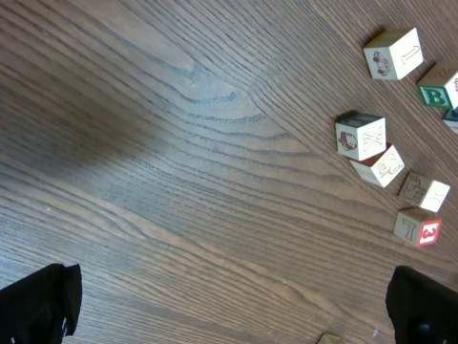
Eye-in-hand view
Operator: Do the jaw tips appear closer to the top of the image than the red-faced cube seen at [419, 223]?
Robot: No.
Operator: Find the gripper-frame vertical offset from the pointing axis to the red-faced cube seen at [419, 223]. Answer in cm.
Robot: 12.2 cm down.
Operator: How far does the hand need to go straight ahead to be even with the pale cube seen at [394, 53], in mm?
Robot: Roughly 197 mm.
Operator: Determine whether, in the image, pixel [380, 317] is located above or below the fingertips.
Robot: Below.
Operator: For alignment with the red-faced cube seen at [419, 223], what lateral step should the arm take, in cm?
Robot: 21.2 cm to the right.
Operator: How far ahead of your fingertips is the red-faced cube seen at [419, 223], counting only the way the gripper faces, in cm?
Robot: Roughly 20.4 cm.
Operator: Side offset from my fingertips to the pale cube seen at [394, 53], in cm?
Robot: 14.0 cm to the right.
